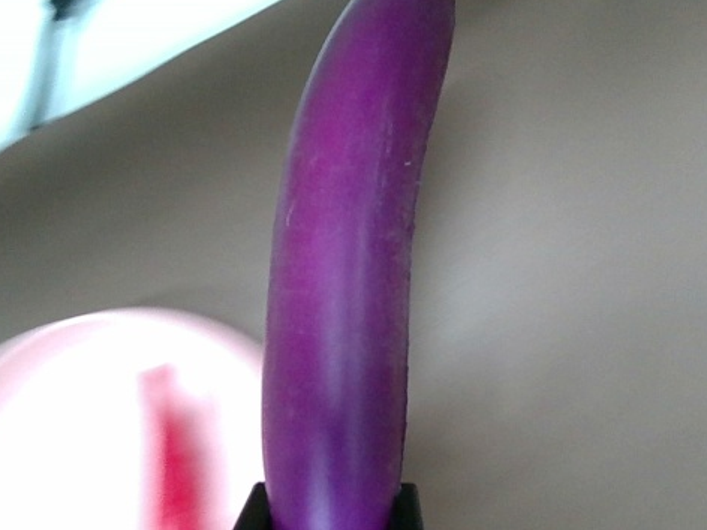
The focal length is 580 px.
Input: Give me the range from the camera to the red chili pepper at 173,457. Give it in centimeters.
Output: 26.0 centimeters
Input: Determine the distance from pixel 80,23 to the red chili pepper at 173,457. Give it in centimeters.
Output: 22.8 centimeters
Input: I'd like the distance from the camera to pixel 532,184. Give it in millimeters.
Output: 273 millimeters
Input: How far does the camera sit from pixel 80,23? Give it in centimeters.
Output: 31.2 centimeters
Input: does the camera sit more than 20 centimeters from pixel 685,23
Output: yes
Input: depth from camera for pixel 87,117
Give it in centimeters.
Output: 30.2 centimeters
